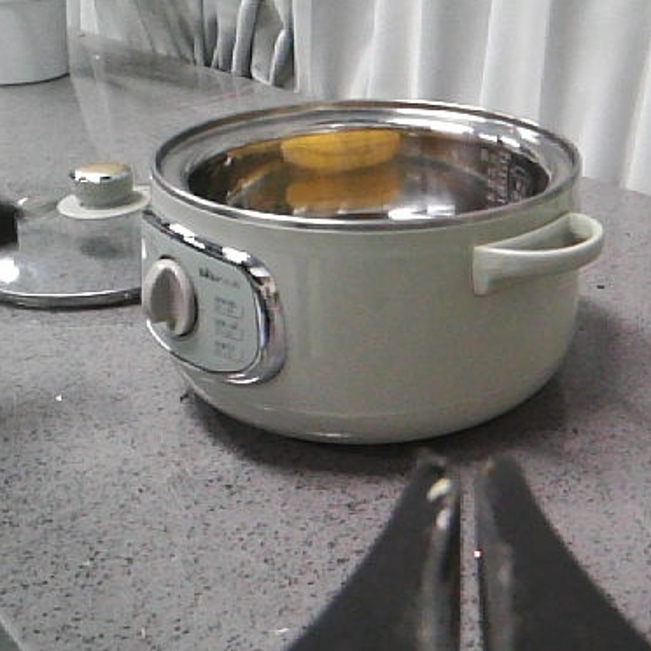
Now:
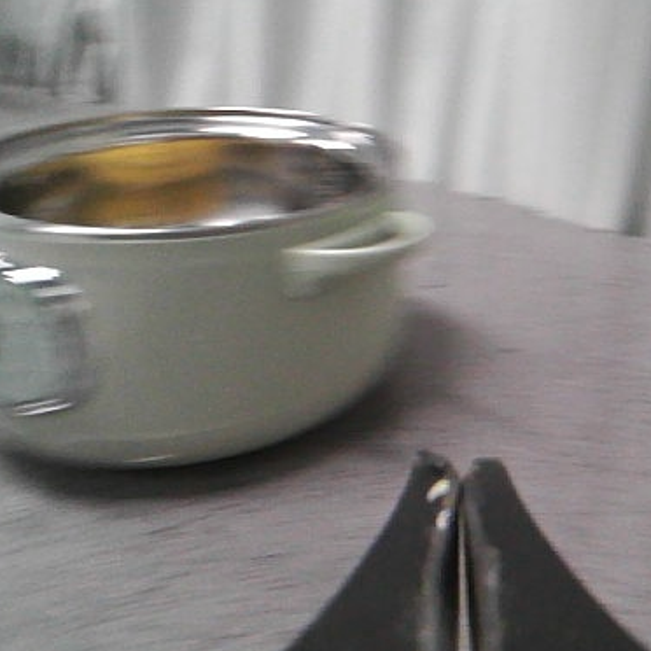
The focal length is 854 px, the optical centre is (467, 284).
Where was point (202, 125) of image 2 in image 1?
[386, 116]
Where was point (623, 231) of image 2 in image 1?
out of view
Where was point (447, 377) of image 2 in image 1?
[615, 383]
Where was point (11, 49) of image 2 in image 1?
[191, 32]
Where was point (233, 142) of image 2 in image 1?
[418, 135]
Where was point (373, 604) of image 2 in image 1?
on the gripper
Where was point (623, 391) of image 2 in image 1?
out of view
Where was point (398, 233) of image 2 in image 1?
[583, 234]
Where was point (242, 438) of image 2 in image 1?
[417, 427]
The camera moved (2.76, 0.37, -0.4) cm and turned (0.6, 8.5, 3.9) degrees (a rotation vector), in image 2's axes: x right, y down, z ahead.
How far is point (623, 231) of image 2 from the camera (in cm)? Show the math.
Same point in image 1: out of view, so can't triangulate
Depth ≈ 77.4 cm
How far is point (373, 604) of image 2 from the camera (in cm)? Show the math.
Same point in image 1: it moves with the camera, so can't triangulate
Depth ≈ 7.9 cm
